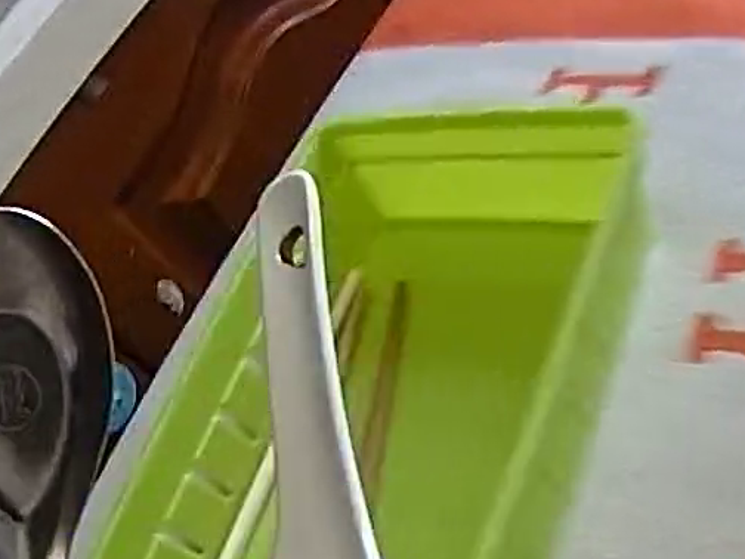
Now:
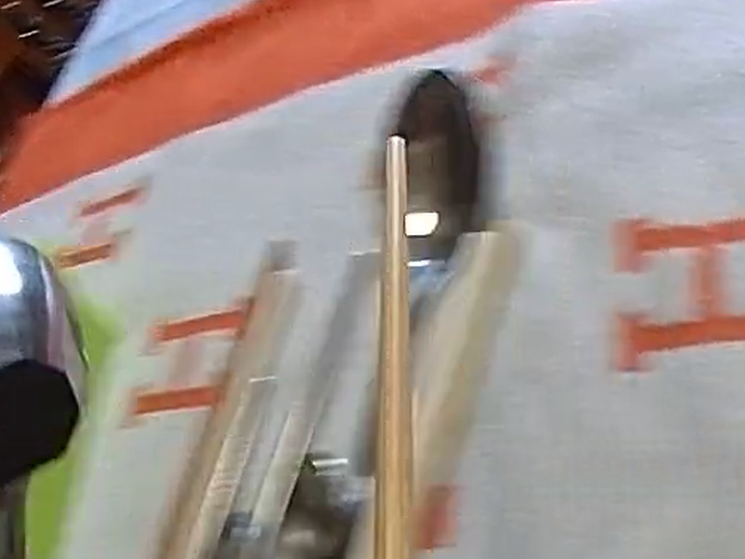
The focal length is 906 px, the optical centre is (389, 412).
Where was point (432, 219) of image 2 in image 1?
out of view
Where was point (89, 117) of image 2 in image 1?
out of view
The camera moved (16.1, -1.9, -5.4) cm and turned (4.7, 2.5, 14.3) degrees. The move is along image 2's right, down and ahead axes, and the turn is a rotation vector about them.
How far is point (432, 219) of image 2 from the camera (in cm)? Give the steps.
Match in image 1: out of view, so can't triangulate
Estimated depth ≈ 25.3 cm
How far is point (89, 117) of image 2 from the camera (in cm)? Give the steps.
Match in image 1: out of view, so can't triangulate
Estimated depth ≈ 44.8 cm
